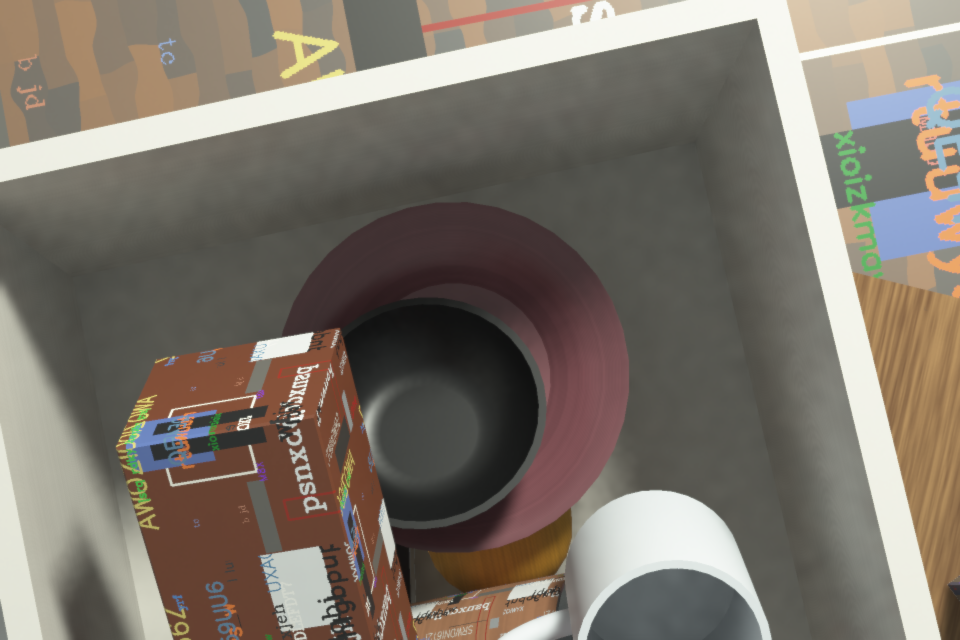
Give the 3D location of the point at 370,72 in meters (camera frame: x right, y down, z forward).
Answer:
(-0.037, -0.084, 0.746)

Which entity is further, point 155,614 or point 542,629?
point 155,614

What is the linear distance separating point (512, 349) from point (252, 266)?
0.495 ft

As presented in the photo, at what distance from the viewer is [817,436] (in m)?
0.812

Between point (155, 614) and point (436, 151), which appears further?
point (155, 614)

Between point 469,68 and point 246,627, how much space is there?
202 millimetres

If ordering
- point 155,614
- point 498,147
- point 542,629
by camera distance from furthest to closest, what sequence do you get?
point 155,614
point 498,147
point 542,629

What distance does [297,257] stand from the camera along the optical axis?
958 mm

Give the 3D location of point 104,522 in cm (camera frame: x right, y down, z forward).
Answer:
(-15.4, 8.3, 90.0)

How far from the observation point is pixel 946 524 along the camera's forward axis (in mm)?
948

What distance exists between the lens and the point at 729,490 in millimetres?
947

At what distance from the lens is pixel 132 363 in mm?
953

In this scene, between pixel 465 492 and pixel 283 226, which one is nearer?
pixel 465 492

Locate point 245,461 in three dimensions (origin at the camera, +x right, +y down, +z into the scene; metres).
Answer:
(-0.075, 0.045, 0.707)

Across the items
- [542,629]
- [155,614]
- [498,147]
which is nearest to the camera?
[542,629]

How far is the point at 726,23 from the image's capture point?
0.748 m

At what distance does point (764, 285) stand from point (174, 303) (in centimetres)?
26.3

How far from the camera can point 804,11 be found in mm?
976

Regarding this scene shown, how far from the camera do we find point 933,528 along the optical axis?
0.948 m

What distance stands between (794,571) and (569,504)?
131 mm

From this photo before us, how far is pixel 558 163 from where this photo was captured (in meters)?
0.943

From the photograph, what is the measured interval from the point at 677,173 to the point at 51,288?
0.274 metres

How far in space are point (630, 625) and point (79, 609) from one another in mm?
205
